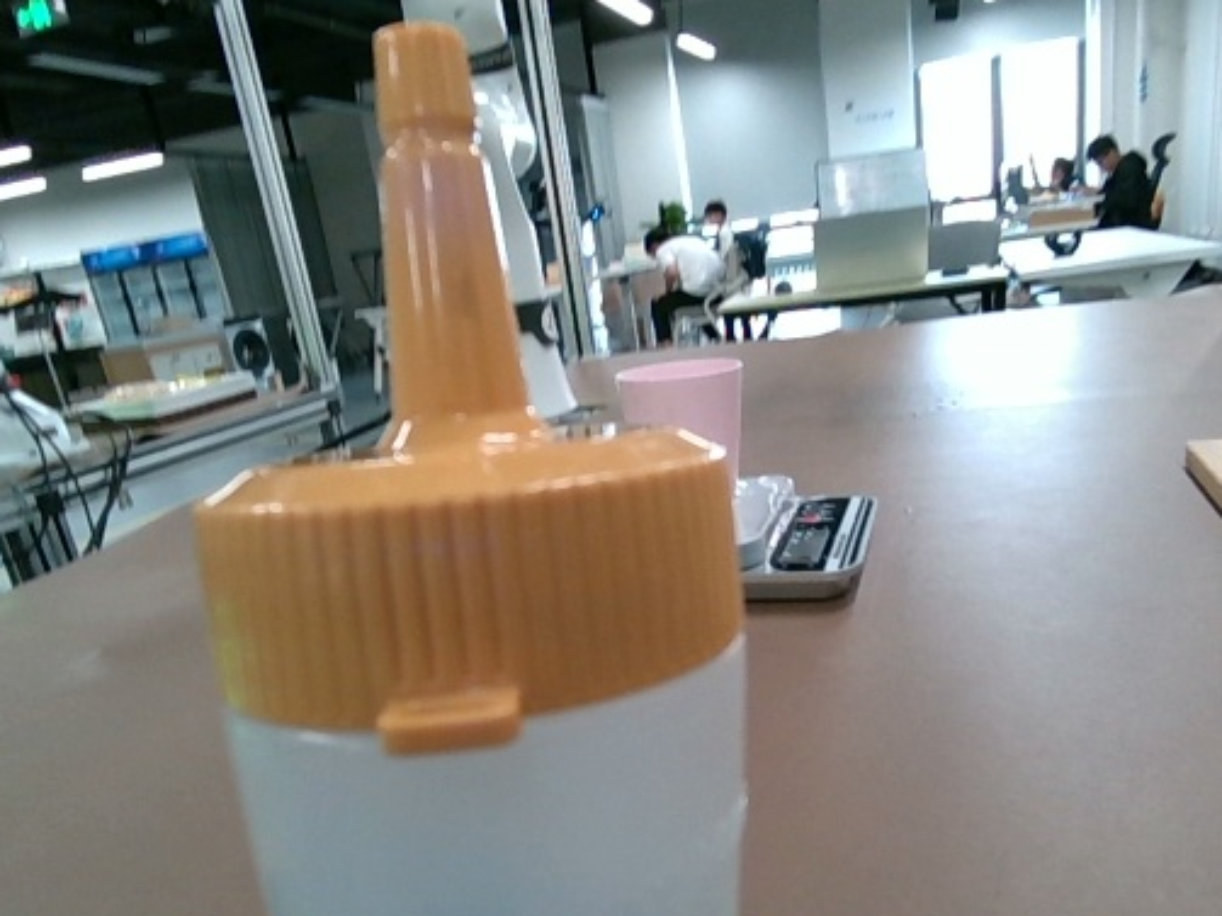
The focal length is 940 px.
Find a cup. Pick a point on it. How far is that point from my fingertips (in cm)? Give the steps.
Where the fingertips would meet: pixel (585, 907), depth ≈ 16.4 cm
Cup: pixel (686, 392), depth ≈ 53.1 cm
Ahead = object depth - fingertip depth = 53.1 - 16.4 = 36.7 cm
Right of the fingertips ≈ 3.3 cm
Down from the fingertips ≈ -15.7 cm
Straight-line distance = sqrt(ahead^2 + right^2 + down^2) = sqrt(36.7^2 + 3.3^2 + (-15.7)^2) = 40.1 cm
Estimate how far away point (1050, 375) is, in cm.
103.1
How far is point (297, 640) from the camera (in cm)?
7.7
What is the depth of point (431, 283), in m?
0.090
